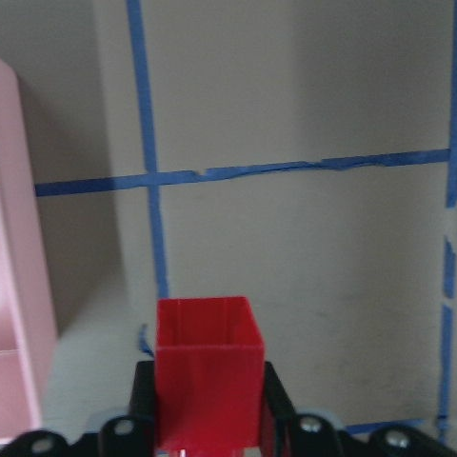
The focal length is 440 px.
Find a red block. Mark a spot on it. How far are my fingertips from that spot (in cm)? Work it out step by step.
Where the fingertips would meet: at (205, 391), depth ≈ 16.0 cm
Red block: at (210, 347), depth ≈ 13.1 cm
Ahead = object depth - fingertip depth = 13.1 - 16.0 = -2.9 cm
Right of the fingertips ≈ 0.0 cm
Down from the fingertips ≈ -2.4 cm
Straight-line distance = √(ahead² + right² + down²) = √((-2.9)² + 0.0² + (-2.4)²) = 3.8 cm
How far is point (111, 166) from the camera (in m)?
0.332
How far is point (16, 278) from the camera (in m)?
0.256
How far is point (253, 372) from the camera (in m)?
0.133
